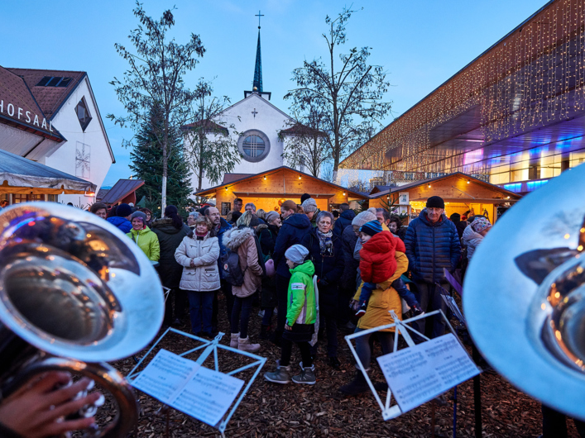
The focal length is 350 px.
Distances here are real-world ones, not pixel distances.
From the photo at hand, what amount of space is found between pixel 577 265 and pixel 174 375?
2.07 m

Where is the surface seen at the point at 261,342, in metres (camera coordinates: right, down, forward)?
(-0.44, 1.75, 4.93)

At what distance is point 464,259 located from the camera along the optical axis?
18.2ft

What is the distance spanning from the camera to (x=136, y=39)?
13.3 m

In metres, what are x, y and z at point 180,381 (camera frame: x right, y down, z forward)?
(-0.66, 0.95, 2.06)

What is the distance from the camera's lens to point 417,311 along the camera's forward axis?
3.73 m

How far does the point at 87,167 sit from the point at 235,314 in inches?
826

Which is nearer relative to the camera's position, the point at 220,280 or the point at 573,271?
the point at 573,271

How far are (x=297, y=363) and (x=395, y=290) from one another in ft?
5.64

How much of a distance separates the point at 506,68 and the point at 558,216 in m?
11.8

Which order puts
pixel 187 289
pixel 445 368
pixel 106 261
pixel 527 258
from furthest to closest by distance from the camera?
pixel 187 289 > pixel 445 368 > pixel 106 261 > pixel 527 258

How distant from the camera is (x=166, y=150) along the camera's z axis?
47.9ft

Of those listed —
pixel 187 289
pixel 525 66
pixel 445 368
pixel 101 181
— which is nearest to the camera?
pixel 445 368

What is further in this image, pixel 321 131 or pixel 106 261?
pixel 321 131

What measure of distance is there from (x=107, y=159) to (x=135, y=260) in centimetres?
2732

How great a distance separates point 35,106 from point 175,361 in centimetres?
1904

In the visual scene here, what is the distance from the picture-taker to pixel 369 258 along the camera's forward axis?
3.19m

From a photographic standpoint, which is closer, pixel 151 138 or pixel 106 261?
pixel 106 261

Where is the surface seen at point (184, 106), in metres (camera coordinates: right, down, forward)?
(-4.58, -4.82, 14.95)

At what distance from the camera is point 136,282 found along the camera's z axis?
1.42 meters

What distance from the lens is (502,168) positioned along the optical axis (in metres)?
26.8

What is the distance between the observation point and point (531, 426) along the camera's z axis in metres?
2.97

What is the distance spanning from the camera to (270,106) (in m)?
34.6
